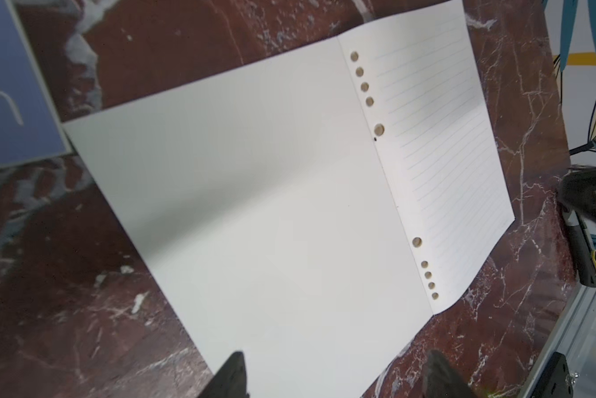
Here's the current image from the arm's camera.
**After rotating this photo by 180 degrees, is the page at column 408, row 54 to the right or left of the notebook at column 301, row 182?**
left

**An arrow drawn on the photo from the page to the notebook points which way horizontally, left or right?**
left

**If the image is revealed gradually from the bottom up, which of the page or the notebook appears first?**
the notebook

